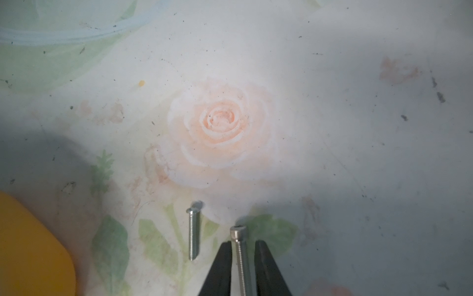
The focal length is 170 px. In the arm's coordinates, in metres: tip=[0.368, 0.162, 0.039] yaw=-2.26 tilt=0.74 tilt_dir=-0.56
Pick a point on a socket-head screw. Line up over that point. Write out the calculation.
Socket-head screw: pixel (239, 235)
Going straight down, the gripper lands at: (244, 239)
Offset right in the image ≈ -0.003 m
Offset up in the image ≈ 0.002 m
Image right, in the arm's axes = (cos(yaw), sin(yaw)) = (cos(-2.26), sin(-2.26)) = (-0.636, -0.772)
Image up, in the arm's axes = (-sin(yaw), cos(yaw)) = (0.772, -0.636)
Move = offset right * image right + offset up * image up = -0.003 * (-0.636, -0.772) + 0.002 * (0.772, -0.636) = (0.003, 0.001) m
Target = tip + move = (0.368, 0.162) + (0.003, 0.001) = (0.371, 0.163) m
Length of the move = sqrt(0.003^2 + 0.001^2) = 0.003 m
Lined up already (within 0.02 m)? 0.003 < 0.02, so yes
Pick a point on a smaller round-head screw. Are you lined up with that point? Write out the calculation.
Smaller round-head screw: pixel (193, 233)
Going straight down, the gripper lands at: (244, 239)
Offset right in the image ≈ -0.038 m
Offset up in the image ≈ 0.002 m
Image right, in the arm's axes = (cos(yaw), sin(yaw)) = (cos(-2.26), sin(-2.26)) = (-0.636, -0.772)
Image up, in the arm's axes = (-sin(yaw), cos(yaw)) = (0.772, -0.636)
Move = offset right * image right + offset up * image up = -0.038 * (-0.636, -0.772) + 0.002 * (0.772, -0.636) = (0.026, 0.028) m
Target = tip + move = (0.368, 0.162) + (0.026, 0.028) = (0.394, 0.190) m
Length of the move = sqrt(0.026^2 + 0.028^2) = 0.038 m
Lined up (within 0.02 m)? 0.038 >= 0.02, so no
